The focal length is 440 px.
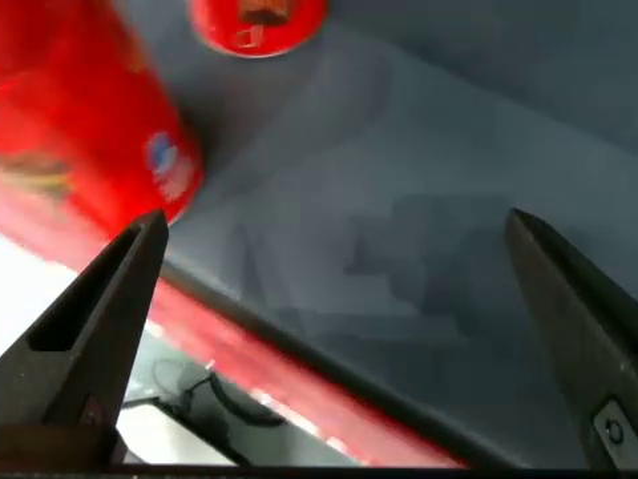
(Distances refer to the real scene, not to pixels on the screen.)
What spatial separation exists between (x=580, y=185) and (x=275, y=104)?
13.7 cm

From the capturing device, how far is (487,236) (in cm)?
18.3

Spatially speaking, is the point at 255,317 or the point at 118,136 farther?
the point at 255,317

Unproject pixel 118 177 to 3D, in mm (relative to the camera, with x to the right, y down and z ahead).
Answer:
(-62, -19, 133)

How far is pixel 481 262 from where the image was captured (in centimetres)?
17.9

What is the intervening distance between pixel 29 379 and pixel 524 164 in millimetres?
193

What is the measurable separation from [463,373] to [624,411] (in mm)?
91

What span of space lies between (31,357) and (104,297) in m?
0.017

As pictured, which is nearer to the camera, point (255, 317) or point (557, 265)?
point (557, 265)

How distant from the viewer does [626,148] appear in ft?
0.648

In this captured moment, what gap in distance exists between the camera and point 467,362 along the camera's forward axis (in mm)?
167

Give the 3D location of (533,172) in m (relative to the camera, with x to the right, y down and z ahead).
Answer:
(0.092, -0.029, 0.193)

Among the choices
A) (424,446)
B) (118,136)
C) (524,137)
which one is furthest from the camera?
(524,137)

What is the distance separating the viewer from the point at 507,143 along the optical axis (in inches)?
7.75

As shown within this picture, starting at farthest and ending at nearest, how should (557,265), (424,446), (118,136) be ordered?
(424,446)
(118,136)
(557,265)

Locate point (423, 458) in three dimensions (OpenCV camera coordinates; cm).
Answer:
(3.7, 7.8, 15.6)

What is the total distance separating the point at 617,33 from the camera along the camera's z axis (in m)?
0.217

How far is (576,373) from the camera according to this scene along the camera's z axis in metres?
0.091

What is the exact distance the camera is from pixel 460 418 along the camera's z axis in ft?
0.524

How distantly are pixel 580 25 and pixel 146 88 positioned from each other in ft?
0.685

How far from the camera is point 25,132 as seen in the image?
0.098 m

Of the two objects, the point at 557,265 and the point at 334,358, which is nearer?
the point at 557,265

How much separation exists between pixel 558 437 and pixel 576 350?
0.090 meters
